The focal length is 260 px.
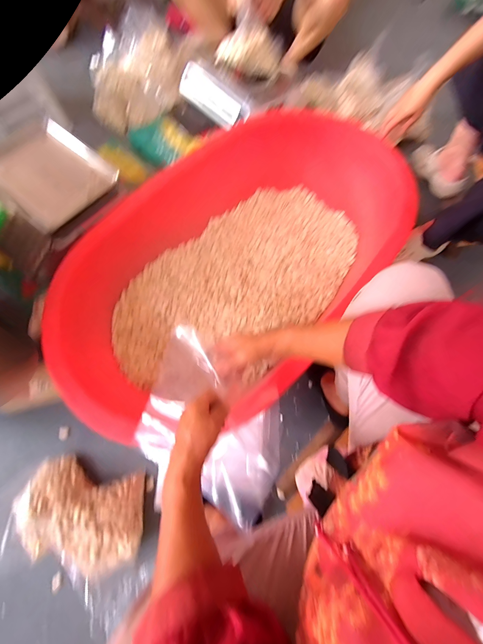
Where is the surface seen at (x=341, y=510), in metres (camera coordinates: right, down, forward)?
(0.103, 0.195, 0.265)

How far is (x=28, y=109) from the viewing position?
101.0 centimetres

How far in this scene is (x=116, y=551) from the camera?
1.816 feet

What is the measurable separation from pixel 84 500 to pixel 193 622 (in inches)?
20.64

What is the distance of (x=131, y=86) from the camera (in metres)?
1.015

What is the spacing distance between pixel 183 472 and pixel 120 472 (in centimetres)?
47.4

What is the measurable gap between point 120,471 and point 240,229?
2.686ft

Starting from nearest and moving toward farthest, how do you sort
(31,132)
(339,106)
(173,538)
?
(173,538) < (31,132) < (339,106)

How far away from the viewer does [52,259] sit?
2.251 feet

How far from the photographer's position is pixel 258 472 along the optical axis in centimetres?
63.4

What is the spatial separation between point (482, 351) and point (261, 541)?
360mm

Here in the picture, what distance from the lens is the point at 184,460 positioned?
0.974 feet

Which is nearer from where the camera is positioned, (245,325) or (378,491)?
(378,491)

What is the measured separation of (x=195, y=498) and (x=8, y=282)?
0.873m

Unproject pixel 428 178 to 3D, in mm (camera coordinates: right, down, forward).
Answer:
(711, -548, 974)

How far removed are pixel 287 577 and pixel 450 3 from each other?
115.55 inches

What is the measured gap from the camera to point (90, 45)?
1.351 m

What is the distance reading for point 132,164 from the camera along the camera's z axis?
2.751 feet

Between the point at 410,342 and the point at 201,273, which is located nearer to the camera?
the point at 410,342

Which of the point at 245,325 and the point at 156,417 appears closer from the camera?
the point at 156,417

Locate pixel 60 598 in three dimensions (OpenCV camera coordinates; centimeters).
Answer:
(-43.0, 65.5, 60.7)

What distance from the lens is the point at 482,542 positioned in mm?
164

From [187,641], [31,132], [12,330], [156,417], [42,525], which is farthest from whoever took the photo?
[31,132]
